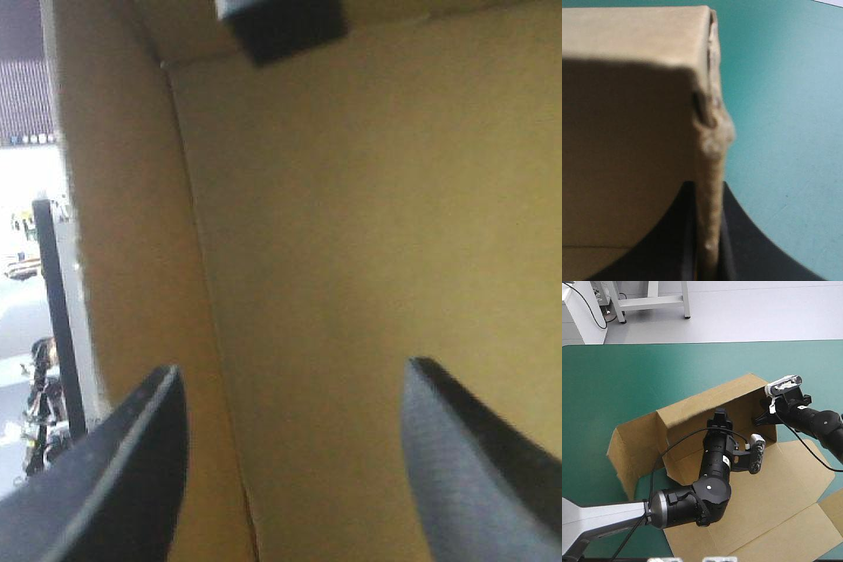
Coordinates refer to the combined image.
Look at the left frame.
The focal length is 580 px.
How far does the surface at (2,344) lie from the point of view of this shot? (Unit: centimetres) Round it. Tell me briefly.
Relative to the camera, the surface at (2,344) sits at a depth of 339 centimetres.

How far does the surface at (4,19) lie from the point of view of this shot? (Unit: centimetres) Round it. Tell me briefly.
Relative to the camera, the surface at (4,19) sits at a depth of 364 centimetres.

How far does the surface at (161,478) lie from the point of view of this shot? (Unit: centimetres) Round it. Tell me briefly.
Relative to the camera, the surface at (161,478) sits at a depth of 10 centimetres.

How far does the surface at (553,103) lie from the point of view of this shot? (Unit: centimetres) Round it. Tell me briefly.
Relative to the camera, the surface at (553,103) sits at a depth of 24 centimetres.

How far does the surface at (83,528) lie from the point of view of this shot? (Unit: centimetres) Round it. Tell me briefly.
Relative to the camera, the surface at (83,528) sits at a depth of 7 centimetres.

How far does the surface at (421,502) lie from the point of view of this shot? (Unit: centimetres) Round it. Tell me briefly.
Relative to the camera, the surface at (421,502) sits at a depth of 11 centimetres.

